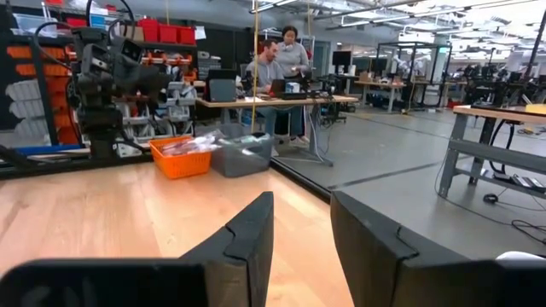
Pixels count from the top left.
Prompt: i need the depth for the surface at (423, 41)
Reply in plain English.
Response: It's about 5.55 meters away.

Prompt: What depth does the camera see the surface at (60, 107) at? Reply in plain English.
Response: The depth is 2.23 meters.

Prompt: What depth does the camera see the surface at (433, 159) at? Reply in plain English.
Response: Approximately 3.63 meters.

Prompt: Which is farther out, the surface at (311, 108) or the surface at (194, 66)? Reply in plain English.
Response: The surface at (311, 108) is farther.

